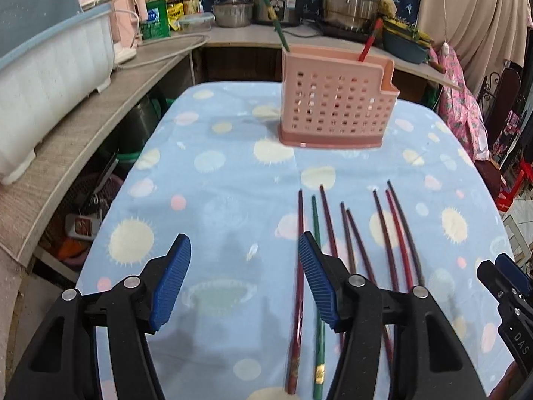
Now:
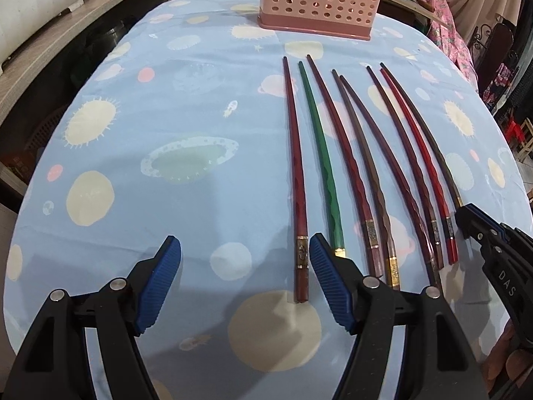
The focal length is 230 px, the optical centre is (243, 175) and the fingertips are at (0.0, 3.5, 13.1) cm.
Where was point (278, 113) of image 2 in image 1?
[289, 258]
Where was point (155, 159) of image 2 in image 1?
[192, 293]
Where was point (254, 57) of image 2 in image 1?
[273, 191]
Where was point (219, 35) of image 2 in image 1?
[242, 155]
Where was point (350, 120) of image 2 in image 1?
[348, 258]
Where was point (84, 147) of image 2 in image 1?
[129, 267]
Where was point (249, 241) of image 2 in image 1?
[260, 358]
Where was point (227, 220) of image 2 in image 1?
[245, 343]
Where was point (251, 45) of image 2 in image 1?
[270, 175]
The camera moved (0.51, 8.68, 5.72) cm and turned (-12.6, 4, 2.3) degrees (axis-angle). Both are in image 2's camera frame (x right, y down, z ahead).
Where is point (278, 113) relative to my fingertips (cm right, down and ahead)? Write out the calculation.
In image 1: (289, 258)
Lens distortion: too large to triangulate
Estimated depth ≈ 19.0 cm
Right of the camera ≈ 2.9 cm
Down from the camera ≈ -5.3 cm
Offset = (right, down, depth) − fingertips = (2.9, -5.3, 19.0) − (0.0, 3.5, 13.1) = (2.9, -8.8, 5.9) cm
Is that point where the fingertips would close? no
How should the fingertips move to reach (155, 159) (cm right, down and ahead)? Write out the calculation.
In image 1: (192, 293)
Lens distortion: too large to triangulate
Estimated depth ≈ 16.8 cm
Right of the camera ≈ -6.8 cm
Down from the camera ≈ -1.3 cm
Offset = (right, down, depth) − fingertips = (-6.8, -1.3, 16.8) − (0.0, 3.5, 13.1) = (-6.8, -4.8, 3.7) cm
Is that point where the fingertips would close? no
